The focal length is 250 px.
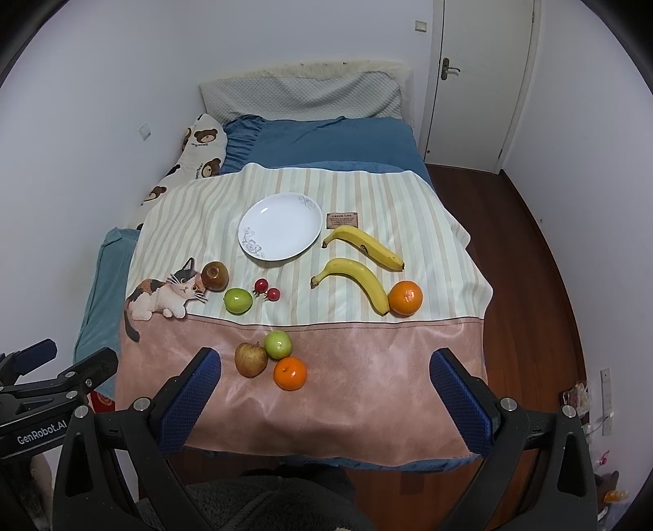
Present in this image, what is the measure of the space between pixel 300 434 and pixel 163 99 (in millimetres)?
1736

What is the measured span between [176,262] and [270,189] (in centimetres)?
31.1

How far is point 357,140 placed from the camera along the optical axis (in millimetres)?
1313

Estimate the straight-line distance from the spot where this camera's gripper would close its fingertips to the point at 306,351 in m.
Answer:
0.324

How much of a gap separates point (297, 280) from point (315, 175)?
33.4cm

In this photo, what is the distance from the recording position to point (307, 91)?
138.2 cm

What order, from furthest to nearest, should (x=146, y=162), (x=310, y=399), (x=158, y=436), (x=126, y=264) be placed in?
(x=146, y=162)
(x=126, y=264)
(x=310, y=399)
(x=158, y=436)

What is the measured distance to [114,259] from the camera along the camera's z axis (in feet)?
2.642

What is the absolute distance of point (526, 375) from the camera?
966 millimetres

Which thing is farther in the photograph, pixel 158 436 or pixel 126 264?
pixel 126 264

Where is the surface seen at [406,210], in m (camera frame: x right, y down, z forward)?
(0.183, -0.148, 0.538)

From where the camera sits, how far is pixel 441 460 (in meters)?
0.332

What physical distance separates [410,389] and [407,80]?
1.785 m

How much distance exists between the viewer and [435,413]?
0.356 meters

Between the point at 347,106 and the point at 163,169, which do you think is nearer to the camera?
the point at 163,169

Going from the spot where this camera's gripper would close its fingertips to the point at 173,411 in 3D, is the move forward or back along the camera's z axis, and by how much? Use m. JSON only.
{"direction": "back", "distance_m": 0.052}

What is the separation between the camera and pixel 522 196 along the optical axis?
5.240 feet

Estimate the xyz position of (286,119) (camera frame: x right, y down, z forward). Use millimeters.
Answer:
(-280, -1122, 1547)

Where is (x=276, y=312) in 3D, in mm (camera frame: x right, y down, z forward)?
(-95, 70, 482)

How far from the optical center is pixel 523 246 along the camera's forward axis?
1408mm

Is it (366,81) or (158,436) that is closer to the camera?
(158,436)

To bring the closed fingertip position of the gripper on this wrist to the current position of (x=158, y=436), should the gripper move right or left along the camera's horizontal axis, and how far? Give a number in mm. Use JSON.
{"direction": "left", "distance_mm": 64}

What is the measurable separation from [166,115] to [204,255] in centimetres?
125.8

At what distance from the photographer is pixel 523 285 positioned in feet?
4.108

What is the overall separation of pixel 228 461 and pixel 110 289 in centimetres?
93.1

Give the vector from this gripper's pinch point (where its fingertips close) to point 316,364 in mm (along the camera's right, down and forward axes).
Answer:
(-17, 117, 291)

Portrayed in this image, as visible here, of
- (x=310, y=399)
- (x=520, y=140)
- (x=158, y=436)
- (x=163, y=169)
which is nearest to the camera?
(x=158, y=436)
